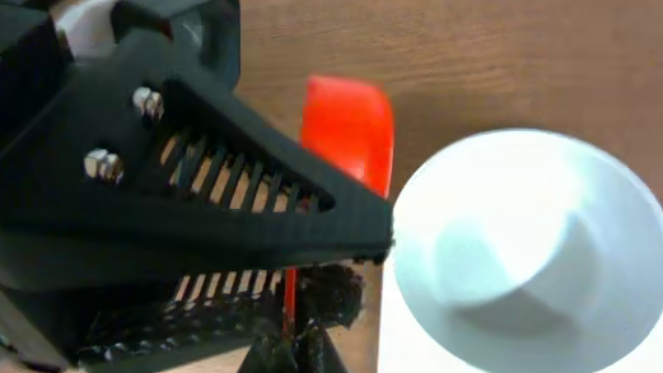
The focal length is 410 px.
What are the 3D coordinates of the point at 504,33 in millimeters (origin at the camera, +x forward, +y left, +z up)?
(322, -130, 115)

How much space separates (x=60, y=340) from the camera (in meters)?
0.095

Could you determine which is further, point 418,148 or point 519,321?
point 418,148

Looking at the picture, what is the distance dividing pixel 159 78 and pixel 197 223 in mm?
40

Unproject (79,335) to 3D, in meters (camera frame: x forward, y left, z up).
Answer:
(0.102, 0.066, -0.039)

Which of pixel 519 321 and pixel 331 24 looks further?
pixel 331 24

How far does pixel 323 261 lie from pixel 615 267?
193 millimetres

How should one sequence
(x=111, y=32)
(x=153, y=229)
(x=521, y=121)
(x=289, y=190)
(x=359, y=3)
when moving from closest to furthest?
1. (x=153, y=229)
2. (x=289, y=190)
3. (x=111, y=32)
4. (x=521, y=121)
5. (x=359, y=3)

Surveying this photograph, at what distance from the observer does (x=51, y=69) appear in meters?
0.087

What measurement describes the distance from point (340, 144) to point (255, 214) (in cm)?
4.0

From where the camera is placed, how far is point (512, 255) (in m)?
0.243

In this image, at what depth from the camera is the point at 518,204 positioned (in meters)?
0.248

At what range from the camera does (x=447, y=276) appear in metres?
0.251

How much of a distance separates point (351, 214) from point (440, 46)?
27.8 cm

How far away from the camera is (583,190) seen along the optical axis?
22.4 centimetres

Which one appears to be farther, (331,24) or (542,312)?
(331,24)

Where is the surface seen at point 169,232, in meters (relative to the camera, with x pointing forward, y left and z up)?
(0.075, 0.030, -0.009)

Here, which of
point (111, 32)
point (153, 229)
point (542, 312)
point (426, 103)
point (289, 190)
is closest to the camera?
point (153, 229)

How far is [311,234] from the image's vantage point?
0.089 metres

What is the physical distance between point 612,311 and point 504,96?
0.163 meters

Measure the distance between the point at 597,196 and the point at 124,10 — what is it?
0.752ft

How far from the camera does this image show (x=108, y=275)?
0.076m

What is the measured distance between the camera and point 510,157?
0.233m
